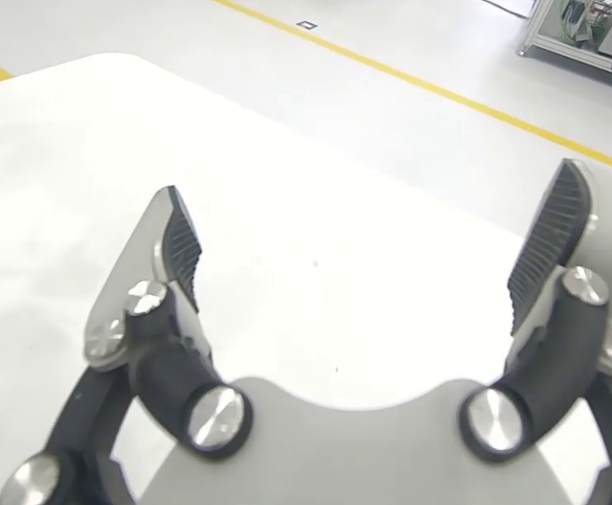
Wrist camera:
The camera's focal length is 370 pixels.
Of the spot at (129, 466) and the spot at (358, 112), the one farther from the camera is the spot at (358, 112).
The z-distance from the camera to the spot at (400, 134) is 1.69 m.
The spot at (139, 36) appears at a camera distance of 1.99 m.
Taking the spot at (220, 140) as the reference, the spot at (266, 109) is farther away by 1.19 m.
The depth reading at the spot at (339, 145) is 1.61 m.
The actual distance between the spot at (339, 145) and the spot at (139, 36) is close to 1.36 m.
